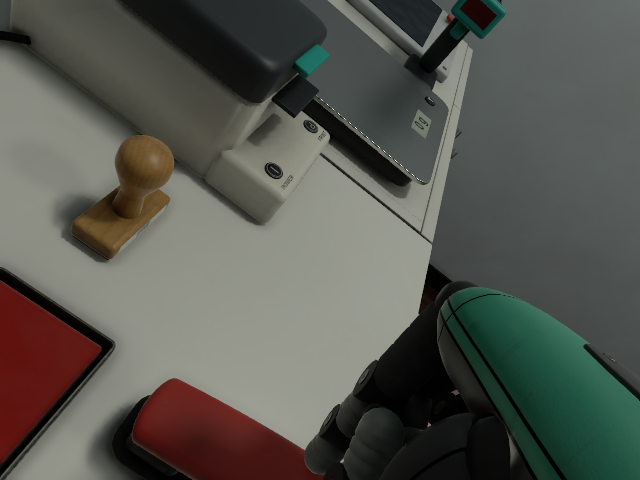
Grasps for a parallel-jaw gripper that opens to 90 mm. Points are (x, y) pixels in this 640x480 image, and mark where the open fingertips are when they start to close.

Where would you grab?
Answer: [[102, 152], [176, 206]]

